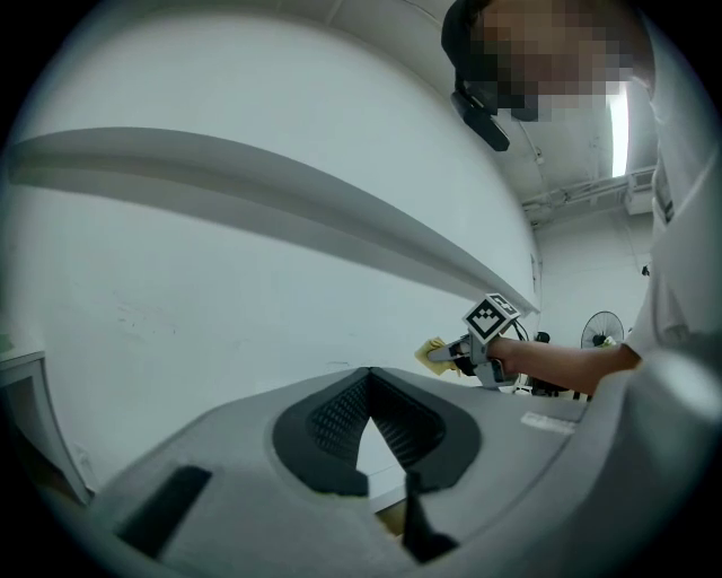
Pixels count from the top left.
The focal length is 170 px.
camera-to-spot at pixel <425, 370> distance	29.1 inches.
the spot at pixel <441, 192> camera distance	24.6 inches.
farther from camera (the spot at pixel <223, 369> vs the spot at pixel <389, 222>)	The spot at pixel <389, 222>.
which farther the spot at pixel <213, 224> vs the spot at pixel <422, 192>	The spot at pixel <422, 192>.
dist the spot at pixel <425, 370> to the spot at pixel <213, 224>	39.4 inches.
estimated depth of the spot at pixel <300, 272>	20.0 inches.
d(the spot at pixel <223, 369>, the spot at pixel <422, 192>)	33.7 inches.
